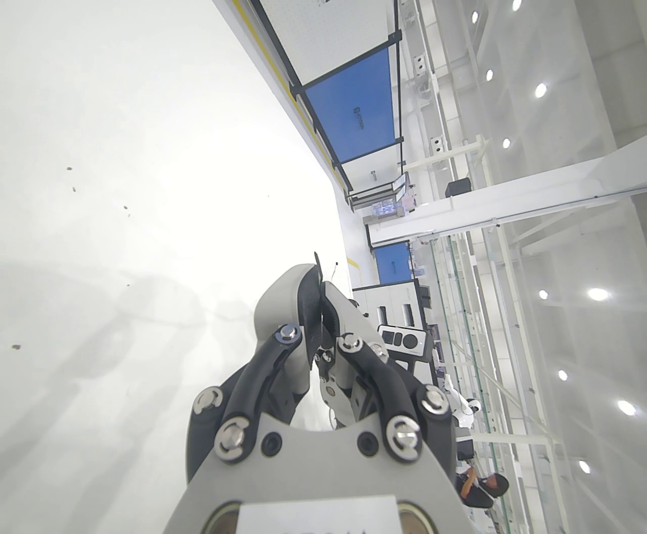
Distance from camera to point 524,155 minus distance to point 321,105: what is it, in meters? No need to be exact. 1.4
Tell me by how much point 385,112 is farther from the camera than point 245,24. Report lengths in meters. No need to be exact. 0.7
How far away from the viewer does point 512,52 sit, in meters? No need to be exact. 3.3
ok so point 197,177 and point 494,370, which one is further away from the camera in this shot point 494,370
